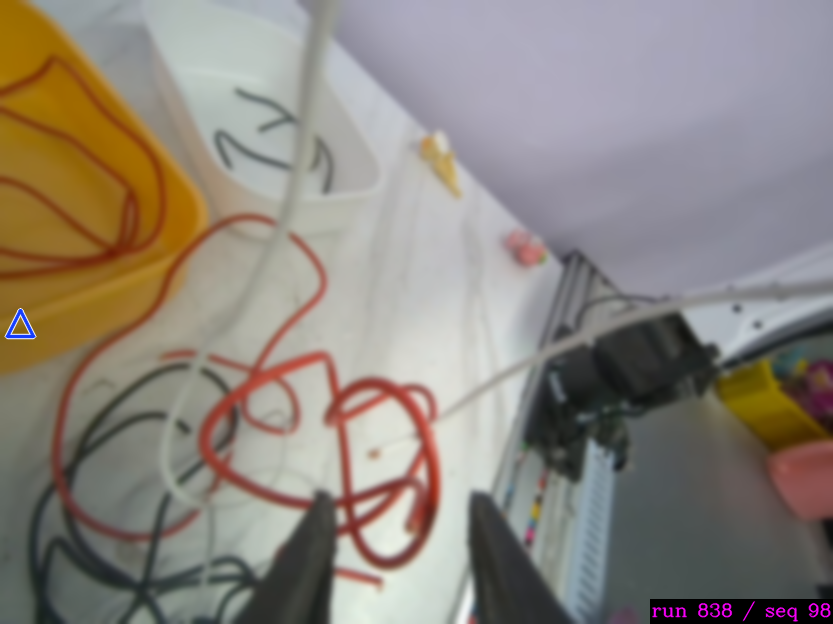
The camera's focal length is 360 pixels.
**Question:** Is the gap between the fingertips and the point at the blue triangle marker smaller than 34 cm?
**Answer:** Yep.

